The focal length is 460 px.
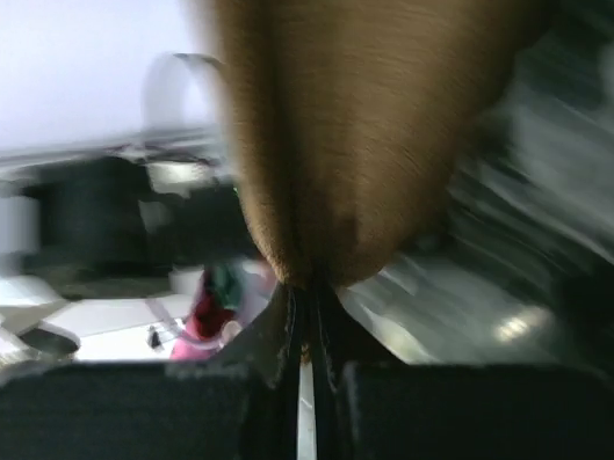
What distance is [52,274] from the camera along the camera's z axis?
252mm

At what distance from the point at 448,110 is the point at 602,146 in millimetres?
47

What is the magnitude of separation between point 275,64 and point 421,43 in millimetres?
39

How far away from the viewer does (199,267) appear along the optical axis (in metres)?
0.29

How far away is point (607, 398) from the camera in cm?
3.2

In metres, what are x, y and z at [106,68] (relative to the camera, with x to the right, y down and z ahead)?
(-0.236, -0.190, 0.530)

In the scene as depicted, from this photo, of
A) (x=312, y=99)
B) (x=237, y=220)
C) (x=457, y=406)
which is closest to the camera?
(x=457, y=406)

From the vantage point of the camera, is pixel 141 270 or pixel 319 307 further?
pixel 141 270

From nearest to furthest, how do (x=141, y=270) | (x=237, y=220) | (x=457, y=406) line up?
(x=457, y=406) → (x=141, y=270) → (x=237, y=220)

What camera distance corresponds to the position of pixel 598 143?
9.0cm

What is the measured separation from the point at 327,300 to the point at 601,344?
6.0 cm

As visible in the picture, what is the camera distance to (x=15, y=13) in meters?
0.45

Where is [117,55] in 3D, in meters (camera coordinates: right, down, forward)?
(-0.217, -0.201, 0.517)

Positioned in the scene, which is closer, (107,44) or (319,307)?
(319,307)

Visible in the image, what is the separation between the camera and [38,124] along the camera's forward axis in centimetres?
57.1

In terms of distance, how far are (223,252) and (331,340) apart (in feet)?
0.72

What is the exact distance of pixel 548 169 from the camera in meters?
0.10

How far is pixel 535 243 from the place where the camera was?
11.0 cm

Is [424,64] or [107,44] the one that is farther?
[107,44]

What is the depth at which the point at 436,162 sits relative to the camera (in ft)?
0.46

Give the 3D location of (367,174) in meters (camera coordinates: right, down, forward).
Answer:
(0.019, -0.018, 0.143)

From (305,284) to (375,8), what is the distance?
75 millimetres

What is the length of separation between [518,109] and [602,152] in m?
0.03
